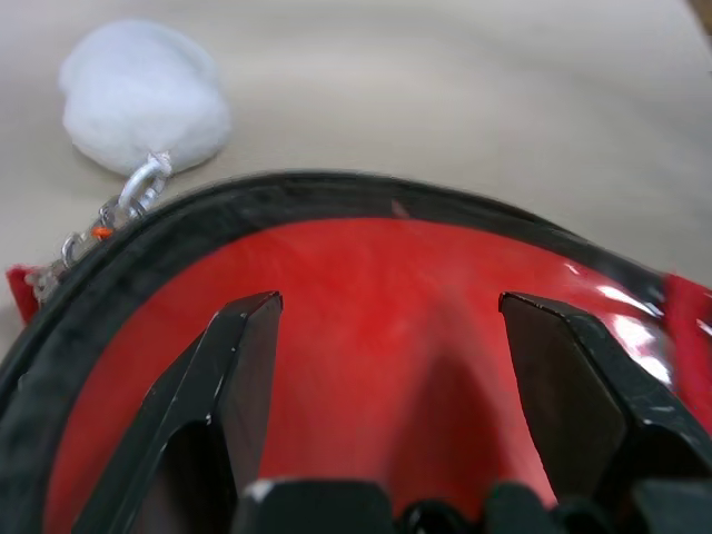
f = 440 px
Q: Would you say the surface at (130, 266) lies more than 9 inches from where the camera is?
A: nope
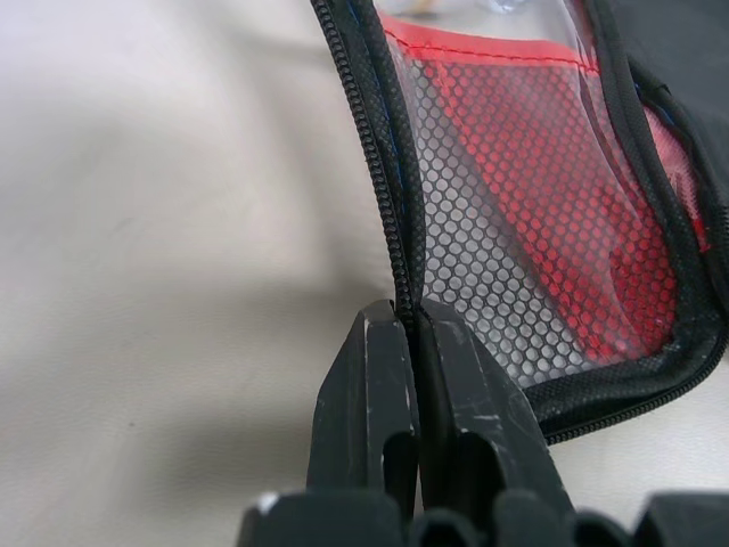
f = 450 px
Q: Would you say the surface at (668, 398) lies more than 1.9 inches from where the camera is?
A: yep
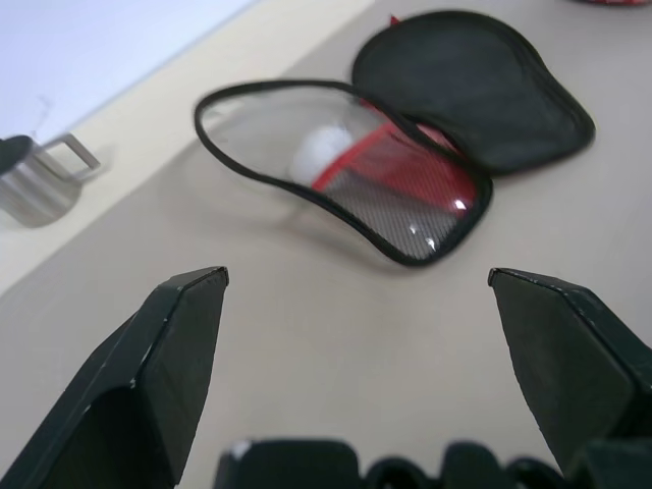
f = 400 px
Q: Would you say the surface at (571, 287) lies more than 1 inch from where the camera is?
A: yep
